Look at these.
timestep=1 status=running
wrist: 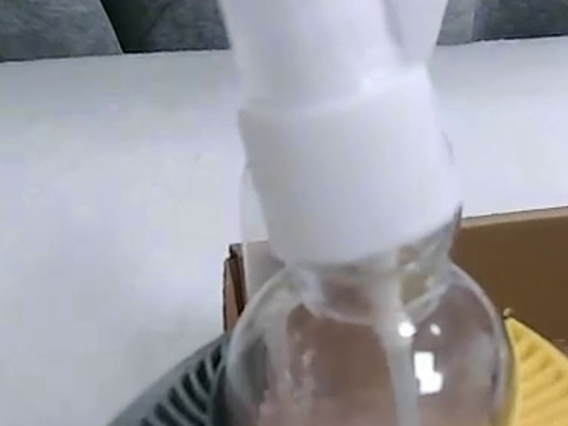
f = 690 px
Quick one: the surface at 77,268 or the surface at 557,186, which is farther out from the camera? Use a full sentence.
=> In terms of distance to the camera, between the surface at 557,186 and the surface at 77,268 the larger belongs to the surface at 557,186.
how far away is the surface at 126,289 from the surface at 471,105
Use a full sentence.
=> Taking depth into account, the surface at 471,105 and the surface at 126,289 are 18.3 centimeters apart.
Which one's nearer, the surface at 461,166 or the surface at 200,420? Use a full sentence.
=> Of the surface at 461,166 and the surface at 200,420, the lower depth value goes to the surface at 200,420.
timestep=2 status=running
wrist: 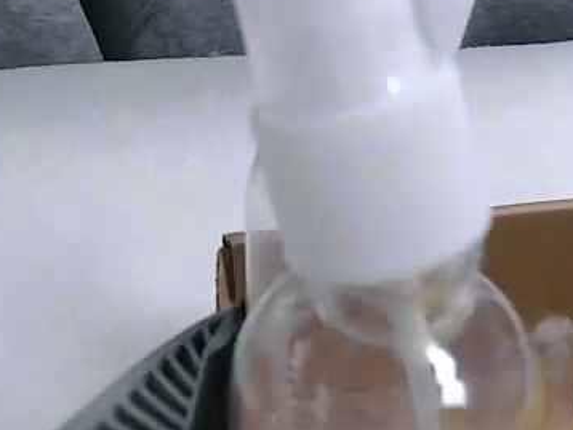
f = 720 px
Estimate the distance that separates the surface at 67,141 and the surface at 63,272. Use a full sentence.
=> Taking depth into account, the surface at 67,141 and the surface at 63,272 are 7.1 centimeters apart.
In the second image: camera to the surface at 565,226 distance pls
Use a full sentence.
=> The surface at 565,226 has a depth from the camera of 17.5 centimeters.
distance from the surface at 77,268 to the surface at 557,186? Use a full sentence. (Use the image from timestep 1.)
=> The direct distance between the surface at 77,268 and the surface at 557,186 works out to 18.6 centimeters.
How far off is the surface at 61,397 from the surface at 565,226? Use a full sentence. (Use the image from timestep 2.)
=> A string stretched from the surface at 565,226 to the surface at 61,397 would measure 13.6 centimeters.
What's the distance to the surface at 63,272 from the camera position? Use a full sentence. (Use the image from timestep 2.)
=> From the lens, the surface at 63,272 is about 23.0 centimeters away.
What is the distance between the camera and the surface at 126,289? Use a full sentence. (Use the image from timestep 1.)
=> The range from the camera to the surface at 126,289 is 23.1 centimeters.
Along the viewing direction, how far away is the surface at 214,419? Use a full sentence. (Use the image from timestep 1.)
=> From where the picture was taken, the surface at 214,419 is about 10.1 centimeters away.
